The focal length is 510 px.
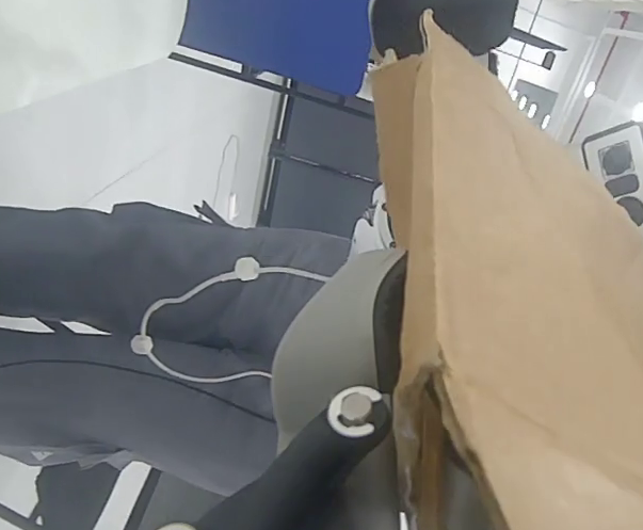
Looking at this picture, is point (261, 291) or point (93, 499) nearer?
point (261, 291)

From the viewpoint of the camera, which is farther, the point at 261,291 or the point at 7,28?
the point at 261,291

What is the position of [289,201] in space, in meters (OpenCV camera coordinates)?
(-0.264, -0.548, 4.588)

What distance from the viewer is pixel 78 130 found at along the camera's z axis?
1.730 metres

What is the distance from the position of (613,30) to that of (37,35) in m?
8.253

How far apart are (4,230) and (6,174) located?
1.977ft

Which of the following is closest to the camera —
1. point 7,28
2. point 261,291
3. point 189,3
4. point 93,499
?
point 7,28

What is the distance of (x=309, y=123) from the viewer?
4.416 meters

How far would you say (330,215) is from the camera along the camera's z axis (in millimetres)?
4524

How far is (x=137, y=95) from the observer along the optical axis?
6.817ft

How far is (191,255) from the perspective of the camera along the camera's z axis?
0.854 meters

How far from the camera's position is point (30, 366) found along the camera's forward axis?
2.631 ft

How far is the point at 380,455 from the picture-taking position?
83 mm

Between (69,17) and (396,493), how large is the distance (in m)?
0.390

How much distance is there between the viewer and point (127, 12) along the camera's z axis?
446 millimetres

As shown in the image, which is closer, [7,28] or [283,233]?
[7,28]

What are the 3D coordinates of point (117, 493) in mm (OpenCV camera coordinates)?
(-587, 659, 1545)

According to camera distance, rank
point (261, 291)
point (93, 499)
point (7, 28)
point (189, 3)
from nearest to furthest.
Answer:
point (7, 28)
point (189, 3)
point (261, 291)
point (93, 499)

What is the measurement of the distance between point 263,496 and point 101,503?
153.4cm

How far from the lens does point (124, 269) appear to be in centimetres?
86.4

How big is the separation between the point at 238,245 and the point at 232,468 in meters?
0.340

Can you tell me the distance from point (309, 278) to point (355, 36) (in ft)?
1.162

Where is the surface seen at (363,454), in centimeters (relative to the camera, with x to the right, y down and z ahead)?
(0.6, 3.1, 8.1)
